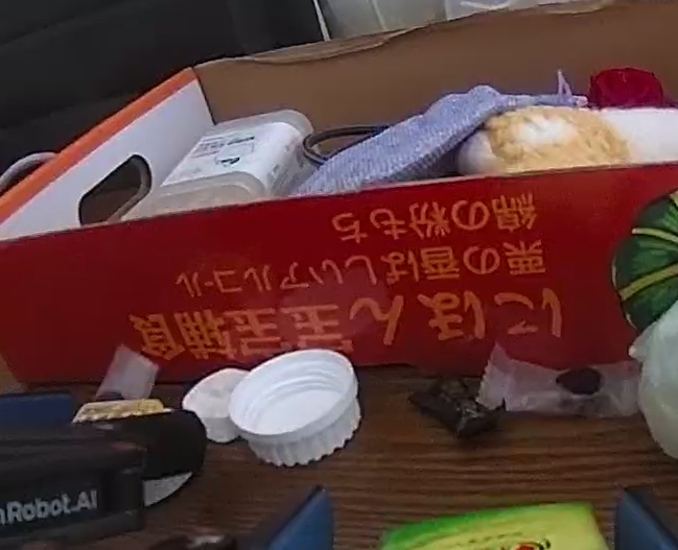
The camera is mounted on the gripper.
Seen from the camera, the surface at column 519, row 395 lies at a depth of 9 inches.
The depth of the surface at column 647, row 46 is 15 inches.
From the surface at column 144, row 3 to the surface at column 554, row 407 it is 15 inches.
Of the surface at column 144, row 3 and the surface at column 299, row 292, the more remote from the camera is the surface at column 144, row 3.
